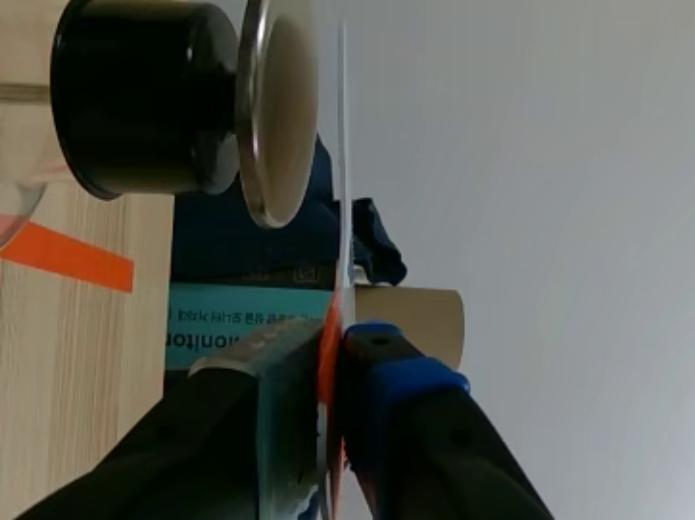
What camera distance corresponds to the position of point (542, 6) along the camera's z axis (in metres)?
0.901

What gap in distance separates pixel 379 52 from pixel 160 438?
910 mm

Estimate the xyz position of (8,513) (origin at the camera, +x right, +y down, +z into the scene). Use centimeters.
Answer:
(-14.8, 11.1, 33.0)

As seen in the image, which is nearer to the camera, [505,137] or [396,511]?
[396,511]

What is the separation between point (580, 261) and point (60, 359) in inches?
32.96

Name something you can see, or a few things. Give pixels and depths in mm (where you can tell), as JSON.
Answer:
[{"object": "plate", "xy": [277, 93], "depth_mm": 140}, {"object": "paddle", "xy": [342, 164]}]

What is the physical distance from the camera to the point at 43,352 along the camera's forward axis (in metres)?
0.360

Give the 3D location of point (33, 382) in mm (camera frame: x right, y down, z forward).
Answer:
(-144, 57, 352)

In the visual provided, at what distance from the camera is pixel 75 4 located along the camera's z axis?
0.480ft

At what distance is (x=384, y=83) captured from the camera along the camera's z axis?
97.1 cm

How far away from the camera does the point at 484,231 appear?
41.69 inches

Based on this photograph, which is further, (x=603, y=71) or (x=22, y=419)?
(x=603, y=71)

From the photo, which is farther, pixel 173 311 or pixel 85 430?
pixel 173 311

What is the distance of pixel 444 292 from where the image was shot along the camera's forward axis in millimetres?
654

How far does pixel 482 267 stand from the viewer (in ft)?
3.581

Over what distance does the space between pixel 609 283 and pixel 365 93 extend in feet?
1.461

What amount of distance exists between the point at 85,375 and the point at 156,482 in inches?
13.61

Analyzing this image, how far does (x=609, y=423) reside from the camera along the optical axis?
4.063 feet
